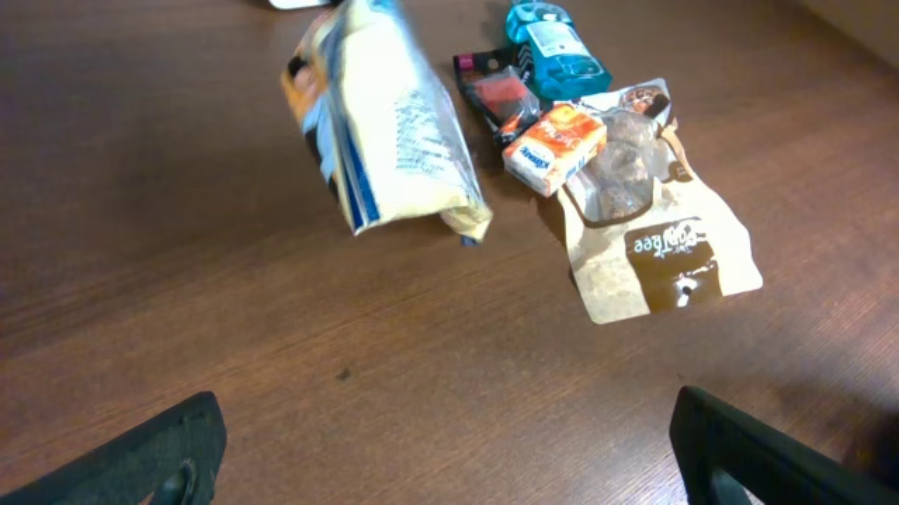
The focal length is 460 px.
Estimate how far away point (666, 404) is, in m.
0.313
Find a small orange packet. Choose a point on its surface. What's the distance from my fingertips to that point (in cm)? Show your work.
Where the fingertips would meet: pixel (445, 414), depth ≈ 9.5 cm
Small orange packet: pixel (563, 140), depth ≈ 37.6 cm
Ahead = object depth - fingertip depth = 37.6 - 9.5 = 28.1 cm
Right of the fingertips ≈ 9.5 cm
Down from the fingertips ≈ -12.6 cm
Distance = sqrt(ahead^2 + right^2 + down^2) = sqrt(28.1^2 + 9.5^2 + (-12.6)^2) = 32.2 cm
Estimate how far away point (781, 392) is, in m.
0.338
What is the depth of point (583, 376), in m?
0.312
